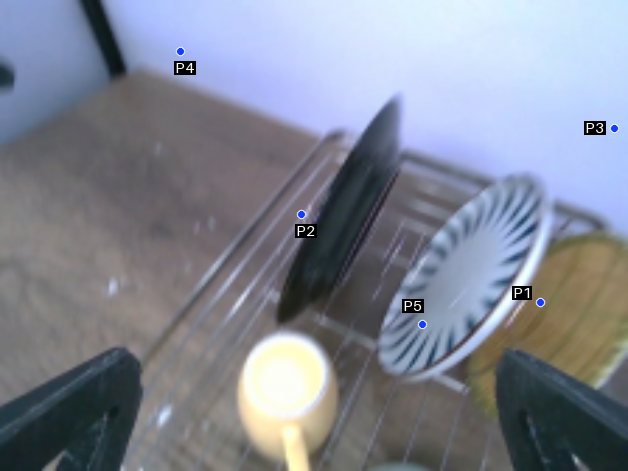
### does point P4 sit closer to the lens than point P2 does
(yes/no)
No.

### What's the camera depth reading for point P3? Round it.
The camera is separated from point P3 by 0.40 meters.

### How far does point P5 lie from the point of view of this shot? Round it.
The depth at point P5 is 0.34 meters.

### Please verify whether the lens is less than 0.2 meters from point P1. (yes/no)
No.

